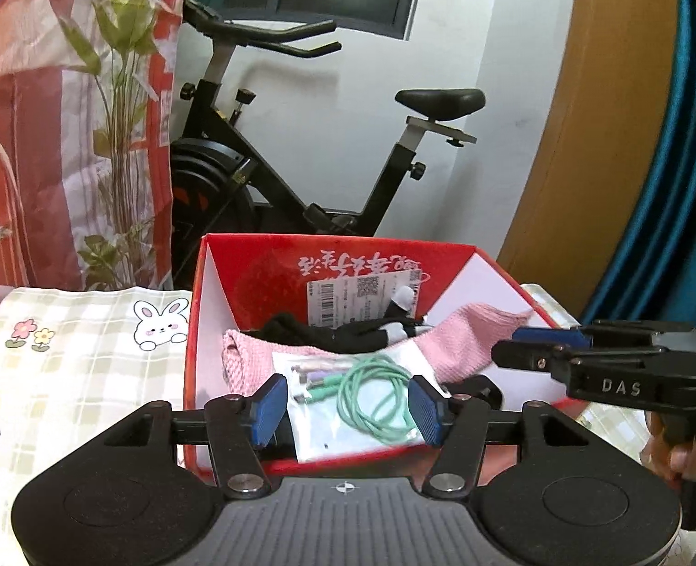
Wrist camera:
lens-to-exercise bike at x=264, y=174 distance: 94 centimetres
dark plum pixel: no dark plum in view
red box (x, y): x=334, y=241
